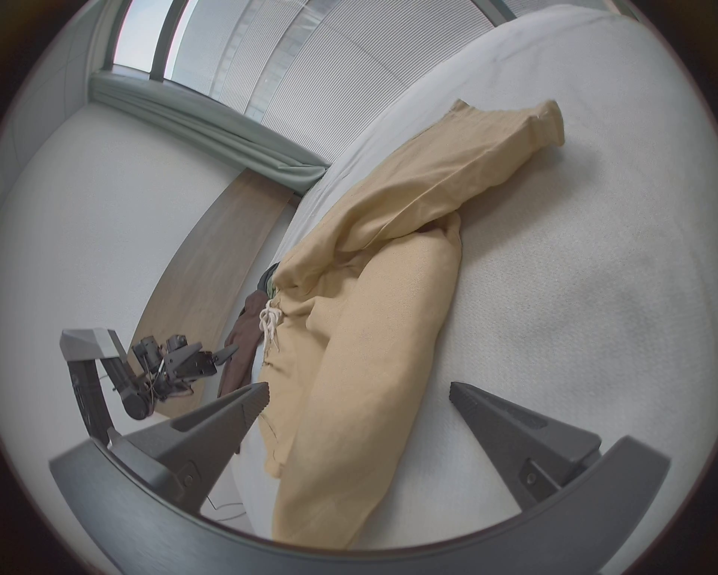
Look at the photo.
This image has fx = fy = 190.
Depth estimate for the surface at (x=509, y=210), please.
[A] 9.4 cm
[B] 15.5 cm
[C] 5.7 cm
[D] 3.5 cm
A
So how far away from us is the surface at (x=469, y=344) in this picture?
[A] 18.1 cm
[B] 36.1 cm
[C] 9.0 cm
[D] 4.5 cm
C
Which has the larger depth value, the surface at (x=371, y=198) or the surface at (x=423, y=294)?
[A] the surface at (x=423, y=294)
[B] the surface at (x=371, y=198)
B
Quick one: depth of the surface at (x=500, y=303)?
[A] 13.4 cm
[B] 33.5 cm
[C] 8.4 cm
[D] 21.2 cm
C
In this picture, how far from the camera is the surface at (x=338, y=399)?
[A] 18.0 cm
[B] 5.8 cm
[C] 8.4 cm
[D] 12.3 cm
C
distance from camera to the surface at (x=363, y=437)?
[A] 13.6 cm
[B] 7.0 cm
B
